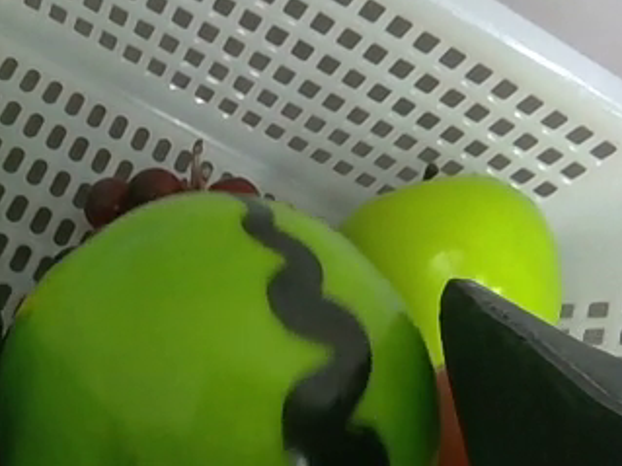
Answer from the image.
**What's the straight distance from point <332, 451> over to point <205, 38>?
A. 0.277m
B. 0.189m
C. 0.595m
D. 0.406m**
B

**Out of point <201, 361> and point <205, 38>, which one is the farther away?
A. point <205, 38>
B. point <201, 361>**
A

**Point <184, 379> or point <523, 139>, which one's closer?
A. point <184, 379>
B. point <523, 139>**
A

